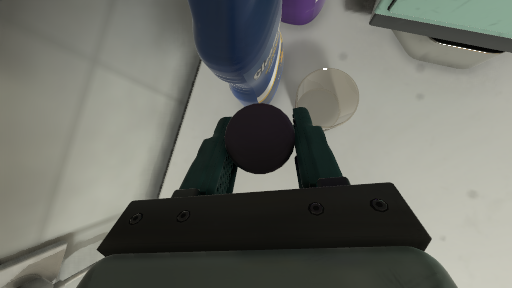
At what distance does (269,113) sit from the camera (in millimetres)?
112

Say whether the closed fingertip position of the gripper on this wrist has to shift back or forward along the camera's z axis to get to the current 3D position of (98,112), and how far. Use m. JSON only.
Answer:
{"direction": "forward", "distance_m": 0.072}

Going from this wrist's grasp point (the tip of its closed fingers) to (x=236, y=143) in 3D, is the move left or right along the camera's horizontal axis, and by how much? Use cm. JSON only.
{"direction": "left", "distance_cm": 1.8}

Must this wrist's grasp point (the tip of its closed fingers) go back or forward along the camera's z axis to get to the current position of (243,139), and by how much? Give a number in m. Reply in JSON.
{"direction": "back", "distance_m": 0.040}

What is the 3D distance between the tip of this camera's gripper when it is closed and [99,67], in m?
0.198

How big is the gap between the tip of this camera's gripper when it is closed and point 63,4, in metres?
0.203

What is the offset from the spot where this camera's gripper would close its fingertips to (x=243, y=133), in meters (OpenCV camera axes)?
(-0.014, 0.006, -0.040)

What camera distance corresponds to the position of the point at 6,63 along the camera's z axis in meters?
0.146

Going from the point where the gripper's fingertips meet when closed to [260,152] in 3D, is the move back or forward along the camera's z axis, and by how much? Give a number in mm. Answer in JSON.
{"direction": "back", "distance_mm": 42}

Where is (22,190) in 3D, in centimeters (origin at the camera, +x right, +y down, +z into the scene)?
(-21.5, 4.3, 17.9)

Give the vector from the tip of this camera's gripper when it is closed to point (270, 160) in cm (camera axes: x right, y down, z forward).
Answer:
(0.2, 2.2, -4.3)

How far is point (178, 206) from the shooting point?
69mm

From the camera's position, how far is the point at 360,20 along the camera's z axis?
0.312 metres

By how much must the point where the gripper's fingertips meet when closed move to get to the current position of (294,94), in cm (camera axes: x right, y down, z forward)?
(5.7, -7.0, 17.0)

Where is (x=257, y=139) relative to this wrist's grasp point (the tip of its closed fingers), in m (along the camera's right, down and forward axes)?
(-0.006, 0.010, -0.041)

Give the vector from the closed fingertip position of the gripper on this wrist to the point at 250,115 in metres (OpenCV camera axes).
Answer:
(-0.010, -0.004, -0.040)

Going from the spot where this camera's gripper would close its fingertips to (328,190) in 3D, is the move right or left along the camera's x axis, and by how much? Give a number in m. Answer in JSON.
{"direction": "right", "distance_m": 0.017}

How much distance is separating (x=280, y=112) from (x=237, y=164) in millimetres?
39

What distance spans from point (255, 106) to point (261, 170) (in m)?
0.037

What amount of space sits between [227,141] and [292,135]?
0.038 m
